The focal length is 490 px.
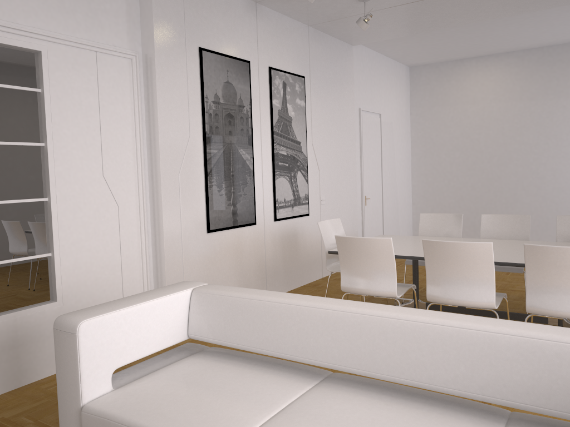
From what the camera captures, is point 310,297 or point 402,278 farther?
point 402,278

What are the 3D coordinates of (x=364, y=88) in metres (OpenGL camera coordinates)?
(1.33, 1.91, -8.21)

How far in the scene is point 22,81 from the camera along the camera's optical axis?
3498 millimetres

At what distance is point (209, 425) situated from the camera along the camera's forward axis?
1790 millimetres

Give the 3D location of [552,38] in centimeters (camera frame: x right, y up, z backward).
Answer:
(440, 271, -812)

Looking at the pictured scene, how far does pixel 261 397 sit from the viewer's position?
1995mm

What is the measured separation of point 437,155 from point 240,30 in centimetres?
584

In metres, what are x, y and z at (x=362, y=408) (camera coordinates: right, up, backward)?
(0.29, -0.78, -1.86)

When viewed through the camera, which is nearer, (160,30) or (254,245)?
(160,30)

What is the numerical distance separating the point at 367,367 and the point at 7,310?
2.68 meters

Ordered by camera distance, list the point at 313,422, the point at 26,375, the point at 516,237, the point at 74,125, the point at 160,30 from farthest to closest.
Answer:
1. the point at 516,237
2. the point at 160,30
3. the point at 74,125
4. the point at 26,375
5. the point at 313,422

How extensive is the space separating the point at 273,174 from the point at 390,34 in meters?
2.86

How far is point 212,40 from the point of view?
191 inches

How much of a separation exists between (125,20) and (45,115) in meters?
1.15

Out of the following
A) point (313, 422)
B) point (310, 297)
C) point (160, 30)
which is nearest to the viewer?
point (313, 422)

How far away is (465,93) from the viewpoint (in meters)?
9.42

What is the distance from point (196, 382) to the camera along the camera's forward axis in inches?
85.0

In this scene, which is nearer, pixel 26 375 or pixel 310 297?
pixel 310 297

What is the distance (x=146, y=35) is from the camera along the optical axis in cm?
428

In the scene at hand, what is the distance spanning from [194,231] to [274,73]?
2.18 m

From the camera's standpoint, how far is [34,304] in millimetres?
3576

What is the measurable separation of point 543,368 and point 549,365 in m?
0.02

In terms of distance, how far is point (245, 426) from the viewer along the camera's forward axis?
1.77 m
